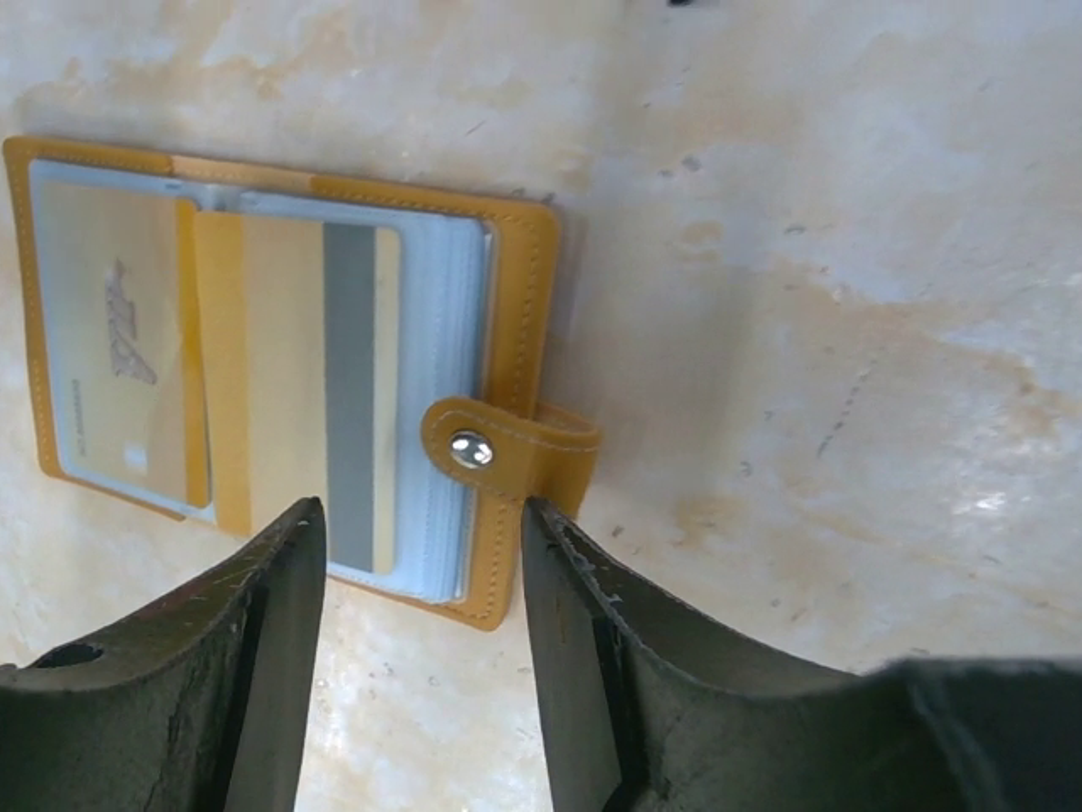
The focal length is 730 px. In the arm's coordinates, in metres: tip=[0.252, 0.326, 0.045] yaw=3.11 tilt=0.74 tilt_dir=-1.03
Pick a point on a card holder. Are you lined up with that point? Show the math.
Card holder: at (286, 320)
Going straight down, the gripper lands at: (466, 479)
Gap right in the image ≈ -0.045 m
Gap up in the image ≈ 0.034 m
Image right, in the arm's axes = (cos(yaw), sin(yaw)) = (cos(3.11), sin(3.11)) = (-1.000, 0.032)
Image up, in the arm's axes = (-sin(yaw), cos(yaw)) = (-0.032, -1.000)
Move = gap right * image right + gap up * image up = -0.045 * (-1.000, 0.032) + 0.034 * (-0.032, -1.000) = (0.044, -0.035) m
Goal = tip + move = (0.252, 0.326) + (0.044, -0.035) = (0.296, 0.291) m
Length of the move = sqrt(0.044^2 + (-0.035)^2) = 0.056 m
Lined up (within 0.02 m)? 0.056 >= 0.02, so no
